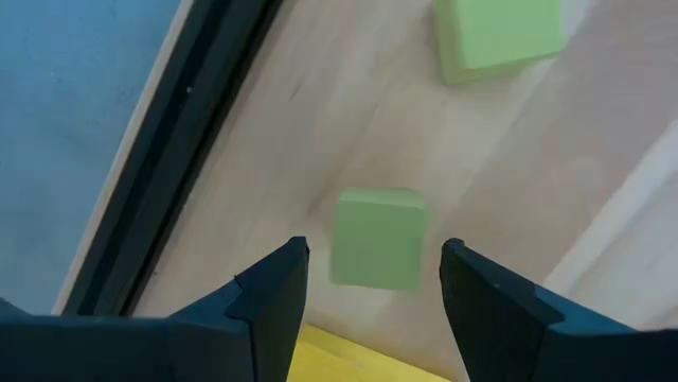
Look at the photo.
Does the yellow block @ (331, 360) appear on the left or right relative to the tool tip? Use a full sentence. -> Relative to my fingers, the yellow block @ (331, 360) is on my left.
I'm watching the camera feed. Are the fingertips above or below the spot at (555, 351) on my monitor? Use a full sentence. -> In the picture, the fingertips are above the spot at (555, 351).
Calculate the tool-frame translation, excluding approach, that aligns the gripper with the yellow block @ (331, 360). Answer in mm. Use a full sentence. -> To line the gripper up with the yellow block @ (331, 360) in its own frame, it should move 15mm left and 59mm down.
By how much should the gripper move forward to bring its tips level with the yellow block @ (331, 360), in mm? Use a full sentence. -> Ignoring sideways offset, the yellow block @ (331, 360) is ahead of the fingertips along the tool axis by 15mm.
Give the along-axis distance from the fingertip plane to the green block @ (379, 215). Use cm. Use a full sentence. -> Along the gripper's pointing direction, the green block @ (379, 215) lies ahead of the fingertips by 0.8cm.
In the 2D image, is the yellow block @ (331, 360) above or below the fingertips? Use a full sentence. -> In the 2D image, the yellow block @ (331, 360) is below the fingertips.
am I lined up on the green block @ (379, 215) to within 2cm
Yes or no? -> yes
